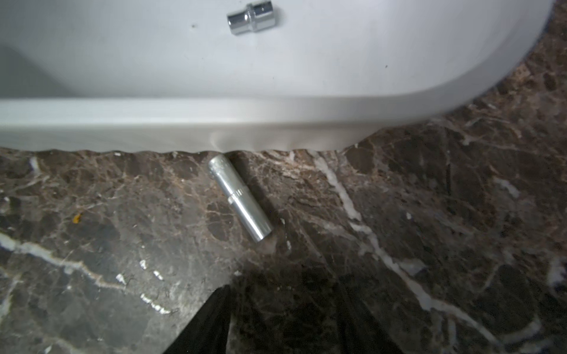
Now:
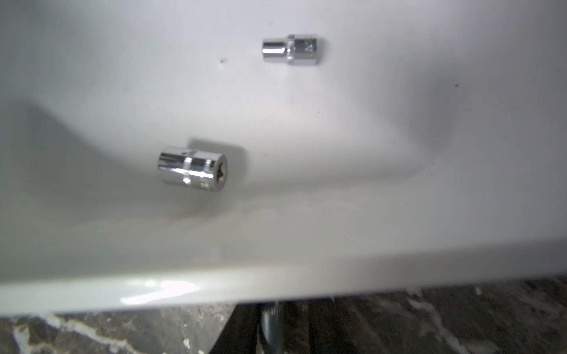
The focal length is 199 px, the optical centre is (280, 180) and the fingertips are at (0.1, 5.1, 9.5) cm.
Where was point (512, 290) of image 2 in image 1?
[436, 215]
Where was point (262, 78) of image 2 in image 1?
[226, 42]
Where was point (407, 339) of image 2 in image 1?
[348, 258]
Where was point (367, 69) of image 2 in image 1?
[314, 34]
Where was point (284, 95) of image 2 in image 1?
[246, 53]
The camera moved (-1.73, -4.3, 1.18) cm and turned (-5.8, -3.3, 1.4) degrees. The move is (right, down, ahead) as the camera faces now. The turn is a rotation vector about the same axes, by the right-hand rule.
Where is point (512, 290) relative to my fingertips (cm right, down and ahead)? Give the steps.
Match in image 1: (436, 215)
Lens distortion: small
With the camera's turn undone = (436, 215) rotated by (5.8, 3.3, -1.4) degrees = (454, 192)
Disparity in y = 192 − 290 = -98 px
Pixels from centre = 192 − 180 = 12 px
Depth = (focal length × move down − pixels from centre × move ahead) ÷ disparity = (199 × (-4.3) − 12 × 1.18) ÷ (-98) = (-855.7 − 14.16) ÷ (-98) = -869.86 ÷ (-98) = 8.9 cm
Right of the camera ≈ 10.4 cm
Down from the camera ≈ 4.5 cm
Offset = (right, down, depth) − fingertips = (10.4, 4.5, 8.9) − (0.1, 5.1, 9.5) = (10.3, -0.6, -0.6) cm
Would closing now pinch that exact spot? no
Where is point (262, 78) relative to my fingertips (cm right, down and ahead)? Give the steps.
Match in image 1: (226, 42)
Lens distortion: small
With the camera's turn undone = (226, 42) rotated by (5.8, 3.3, -1.4) degrees = (231, 14)
Disparity in y = 14 − 78 = -64 px
Pixels from centre = 14 − 180 = -166 px
Depth = (focal length × move down − pixels from centre × move ahead) ÷ disparity = (199 × (-4.3) − (-166) × 1.18) ÷ (-64) = (-855.7 − (-195.88)) ÷ (-64) = -659.82 ÷ (-64) = 10.3 cm
Right of the camera ≈ -1.0 cm
Down from the camera ≈ -5.0 cm
Offset = (right, down, depth) − fingertips = (-1.0, -5.0, 10.3) − (0.1, 5.1, 9.5) = (-1.1, -10.1, 0.8) cm
Would closing now pinch that exact spot? no
